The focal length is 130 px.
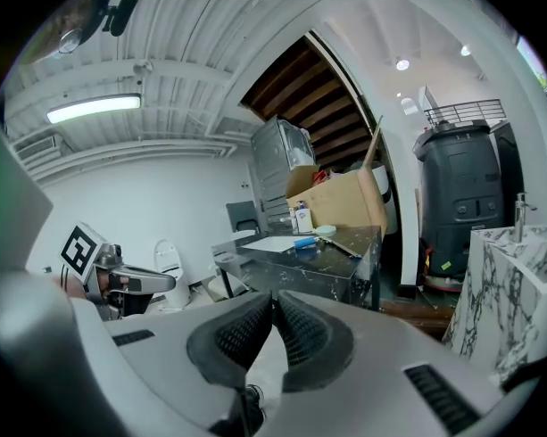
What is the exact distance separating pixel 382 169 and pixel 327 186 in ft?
3.781

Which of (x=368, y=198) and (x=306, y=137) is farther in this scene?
(x=306, y=137)

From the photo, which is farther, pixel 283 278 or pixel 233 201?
pixel 233 201

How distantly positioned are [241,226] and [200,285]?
145.4 cm

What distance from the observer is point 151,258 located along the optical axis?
1.782 meters

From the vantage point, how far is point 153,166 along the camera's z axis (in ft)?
6.414

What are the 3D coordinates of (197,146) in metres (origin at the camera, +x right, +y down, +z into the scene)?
(-1.446, -1.388, 2.233)

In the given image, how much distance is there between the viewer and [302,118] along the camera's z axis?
1.857 meters

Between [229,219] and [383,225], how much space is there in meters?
2.558

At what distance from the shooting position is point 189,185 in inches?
93.36

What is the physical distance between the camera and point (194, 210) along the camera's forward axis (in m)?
2.388

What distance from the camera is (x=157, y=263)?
5.815 ft

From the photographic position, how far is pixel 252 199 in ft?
10.806

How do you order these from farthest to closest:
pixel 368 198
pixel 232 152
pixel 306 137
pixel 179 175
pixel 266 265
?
pixel 232 152
pixel 179 175
pixel 306 137
pixel 368 198
pixel 266 265

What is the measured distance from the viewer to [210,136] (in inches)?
83.02

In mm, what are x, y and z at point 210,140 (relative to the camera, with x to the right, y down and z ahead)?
(-1262, -1574, 2365)

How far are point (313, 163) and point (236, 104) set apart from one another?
4.841 feet

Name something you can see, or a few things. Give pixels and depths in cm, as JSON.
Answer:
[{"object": "squeegee", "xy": [302, 243], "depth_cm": 49.4}]
